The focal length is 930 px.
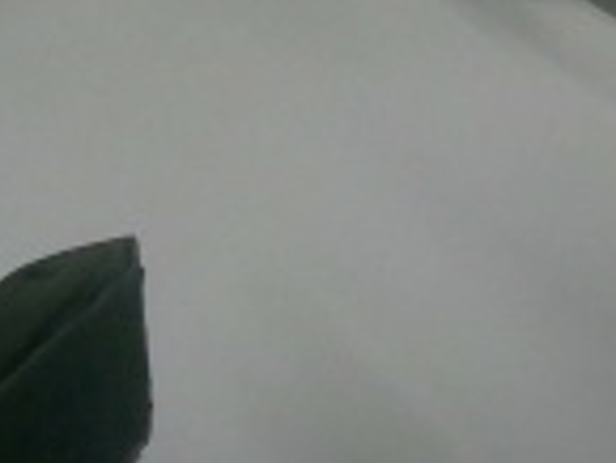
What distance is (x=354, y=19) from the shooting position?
22.3cm

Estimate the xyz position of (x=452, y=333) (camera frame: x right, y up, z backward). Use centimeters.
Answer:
(2.7, -1.9, -16.9)

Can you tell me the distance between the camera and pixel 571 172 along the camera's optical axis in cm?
18.3

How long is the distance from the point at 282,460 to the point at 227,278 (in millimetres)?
41

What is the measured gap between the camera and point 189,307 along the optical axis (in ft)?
0.607

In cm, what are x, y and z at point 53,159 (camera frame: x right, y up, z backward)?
(-5.6, 1.6, -21.7)

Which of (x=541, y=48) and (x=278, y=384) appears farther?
(x=541, y=48)

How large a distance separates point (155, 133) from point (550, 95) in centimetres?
8.8

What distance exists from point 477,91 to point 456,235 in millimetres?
38

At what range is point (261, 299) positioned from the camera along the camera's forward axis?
18.2cm

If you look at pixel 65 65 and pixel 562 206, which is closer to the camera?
pixel 562 206

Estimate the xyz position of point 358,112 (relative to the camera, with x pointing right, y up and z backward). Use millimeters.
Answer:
(12, 26, -205)

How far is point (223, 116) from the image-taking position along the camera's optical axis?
213 millimetres

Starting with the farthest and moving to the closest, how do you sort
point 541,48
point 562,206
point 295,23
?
1. point 295,23
2. point 541,48
3. point 562,206

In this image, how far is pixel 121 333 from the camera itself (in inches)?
3.34

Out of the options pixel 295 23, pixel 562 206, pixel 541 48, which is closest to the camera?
pixel 562 206

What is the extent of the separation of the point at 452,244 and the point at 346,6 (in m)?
0.076

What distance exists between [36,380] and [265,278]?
0.114 metres

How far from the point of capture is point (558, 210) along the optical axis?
179 millimetres

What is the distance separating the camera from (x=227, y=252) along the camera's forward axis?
19.1 cm

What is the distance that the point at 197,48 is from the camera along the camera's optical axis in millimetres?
228

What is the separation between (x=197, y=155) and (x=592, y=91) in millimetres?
87
